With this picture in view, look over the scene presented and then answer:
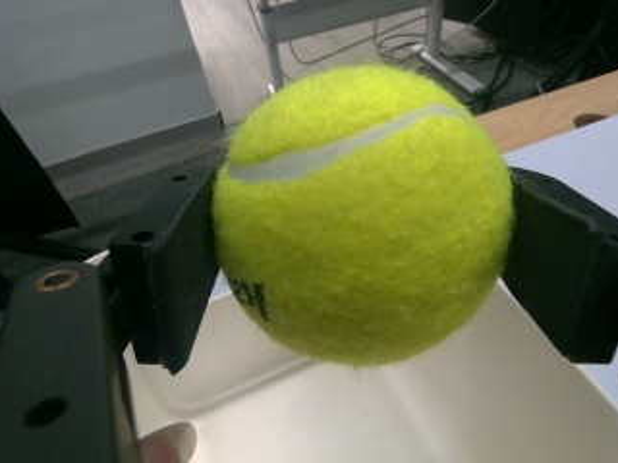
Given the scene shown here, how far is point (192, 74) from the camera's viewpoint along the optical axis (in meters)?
1.67

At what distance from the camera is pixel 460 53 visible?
6.794 ft

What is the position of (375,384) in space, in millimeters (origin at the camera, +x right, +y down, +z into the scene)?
(46, 105, 285)

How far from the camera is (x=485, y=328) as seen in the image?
187 mm

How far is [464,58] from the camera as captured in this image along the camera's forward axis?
202.6 cm

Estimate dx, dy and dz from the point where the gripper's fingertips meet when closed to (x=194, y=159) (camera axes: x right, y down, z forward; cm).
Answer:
(-46.6, -28.5, 158.9)

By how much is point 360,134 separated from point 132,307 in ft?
0.18

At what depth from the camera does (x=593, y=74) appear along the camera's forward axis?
54.67 inches

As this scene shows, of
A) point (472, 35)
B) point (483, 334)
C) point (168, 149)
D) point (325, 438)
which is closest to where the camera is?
point (483, 334)

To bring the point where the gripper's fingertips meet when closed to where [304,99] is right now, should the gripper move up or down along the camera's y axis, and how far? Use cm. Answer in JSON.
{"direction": "up", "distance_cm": 2.3}

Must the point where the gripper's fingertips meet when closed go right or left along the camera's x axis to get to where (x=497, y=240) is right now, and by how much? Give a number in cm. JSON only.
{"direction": "right", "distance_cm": 3.2}

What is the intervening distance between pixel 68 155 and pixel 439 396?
182.2 cm

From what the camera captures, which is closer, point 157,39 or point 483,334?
point 483,334

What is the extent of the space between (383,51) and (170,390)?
2240mm

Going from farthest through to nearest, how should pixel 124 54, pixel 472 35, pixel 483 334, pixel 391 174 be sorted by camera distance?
1. pixel 472 35
2. pixel 124 54
3. pixel 483 334
4. pixel 391 174

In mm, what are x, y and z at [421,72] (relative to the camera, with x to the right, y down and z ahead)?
(540, -761, 1971)

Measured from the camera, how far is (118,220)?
149.7cm

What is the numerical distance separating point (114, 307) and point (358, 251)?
1.79 inches

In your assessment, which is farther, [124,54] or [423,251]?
[124,54]

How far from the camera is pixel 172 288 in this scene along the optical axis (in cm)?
8.1

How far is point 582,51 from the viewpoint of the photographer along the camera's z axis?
55.29 inches

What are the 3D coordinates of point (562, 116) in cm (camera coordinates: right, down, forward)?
(32.2, -14.6, 51.2)

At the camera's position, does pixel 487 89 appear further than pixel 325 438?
Yes

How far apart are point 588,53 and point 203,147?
1478 millimetres

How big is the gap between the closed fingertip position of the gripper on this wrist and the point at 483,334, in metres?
0.12

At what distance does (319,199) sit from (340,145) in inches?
0.45

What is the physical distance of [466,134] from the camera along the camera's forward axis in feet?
0.28
